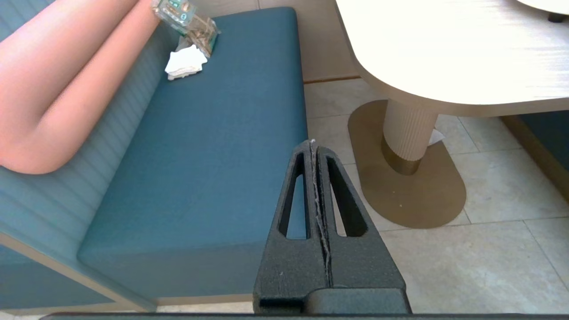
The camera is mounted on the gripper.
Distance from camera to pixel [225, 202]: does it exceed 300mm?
Yes

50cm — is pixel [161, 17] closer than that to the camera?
No

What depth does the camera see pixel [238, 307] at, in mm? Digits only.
913

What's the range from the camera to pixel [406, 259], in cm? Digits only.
97.3

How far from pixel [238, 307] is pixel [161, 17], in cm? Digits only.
102.6

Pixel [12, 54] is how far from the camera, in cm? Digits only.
53.6

